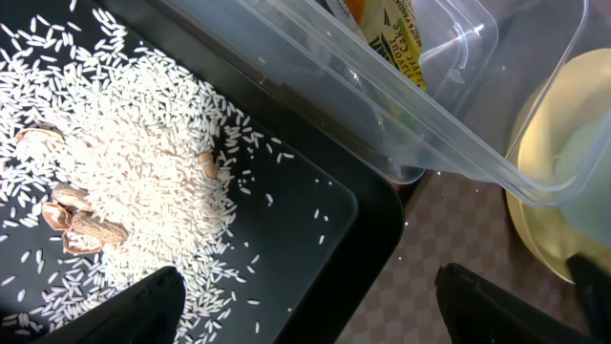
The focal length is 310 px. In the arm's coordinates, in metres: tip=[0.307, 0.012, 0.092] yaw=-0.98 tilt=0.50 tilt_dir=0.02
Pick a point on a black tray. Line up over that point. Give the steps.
Black tray: at (315, 277)
Where the gripper would land: (259, 220)
Offset right in the picture ≈ 0.037 m
Offset up in the picture ≈ -0.039 m
Picture right, in the arm's axes = (cos(yaw), sin(yaw)) = (cos(-0.98), sin(-0.98)) = (0.557, -0.830)
Picture up, in the arm's axes = (-sin(yaw), cos(yaw)) = (0.830, 0.557)
Move = offset right · picture right + offset up · picture up = 0.037 · (0.557, -0.830) + (-0.039) · (0.830, 0.557) = (-0.012, -0.052) m
New position = tip + move = (0.307, 0.012) + (-0.012, -0.052) = (0.295, -0.040) m
Distance to move = √((-0.012)² + (-0.052)²) = 0.053 m
Lined up before moving (within 0.02 m)? 0.053 ≥ 0.02, so no
